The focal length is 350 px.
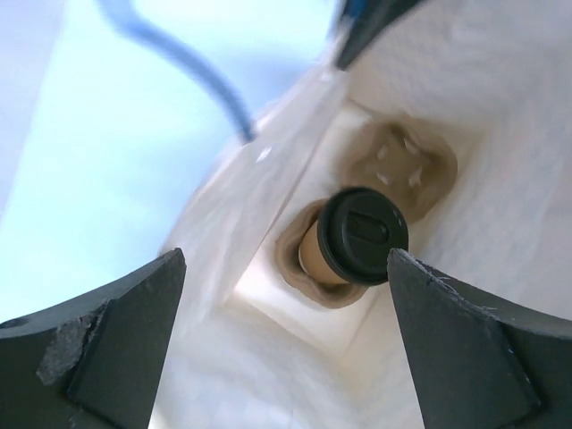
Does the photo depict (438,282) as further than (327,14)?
No

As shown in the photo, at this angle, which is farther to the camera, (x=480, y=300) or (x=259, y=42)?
(x=259, y=42)

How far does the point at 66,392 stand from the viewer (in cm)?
7.0

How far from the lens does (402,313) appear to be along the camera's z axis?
0.422ft

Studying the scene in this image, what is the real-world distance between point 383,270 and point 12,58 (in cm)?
51.4

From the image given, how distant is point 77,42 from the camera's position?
18.58 inches

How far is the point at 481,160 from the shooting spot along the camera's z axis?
39.2cm

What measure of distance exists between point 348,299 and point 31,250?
427 millimetres

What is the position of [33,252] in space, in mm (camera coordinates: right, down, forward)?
(-350, 52, 460)

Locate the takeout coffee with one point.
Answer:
(362, 234)

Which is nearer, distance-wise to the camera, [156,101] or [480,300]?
[480,300]

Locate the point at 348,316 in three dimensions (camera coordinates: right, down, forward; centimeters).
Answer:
(6.8, 11.9, 40.1)

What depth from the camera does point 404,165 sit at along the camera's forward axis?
40.3 centimetres

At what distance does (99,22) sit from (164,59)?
11.3 centimetres

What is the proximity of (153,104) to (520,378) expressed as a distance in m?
0.481

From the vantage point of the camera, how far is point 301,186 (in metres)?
0.415

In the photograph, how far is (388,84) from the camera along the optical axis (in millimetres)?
410

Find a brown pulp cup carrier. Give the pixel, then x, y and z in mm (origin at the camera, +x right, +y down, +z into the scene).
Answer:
[400, 159], at (130, -65, 403)

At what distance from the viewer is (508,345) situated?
67 mm
